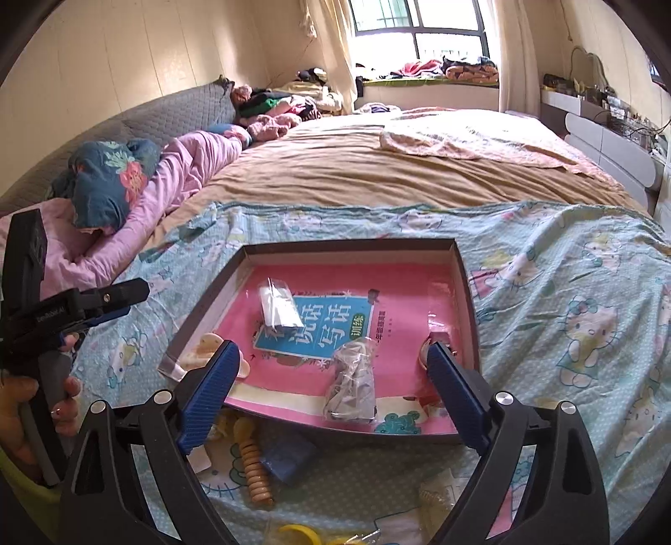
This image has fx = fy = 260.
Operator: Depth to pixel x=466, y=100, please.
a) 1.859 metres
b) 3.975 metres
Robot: a
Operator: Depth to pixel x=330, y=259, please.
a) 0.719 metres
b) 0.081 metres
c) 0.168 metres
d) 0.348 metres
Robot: d
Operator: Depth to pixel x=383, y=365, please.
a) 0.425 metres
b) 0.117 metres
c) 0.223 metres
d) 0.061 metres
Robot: c
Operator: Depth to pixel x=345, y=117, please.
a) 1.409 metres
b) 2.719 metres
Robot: a
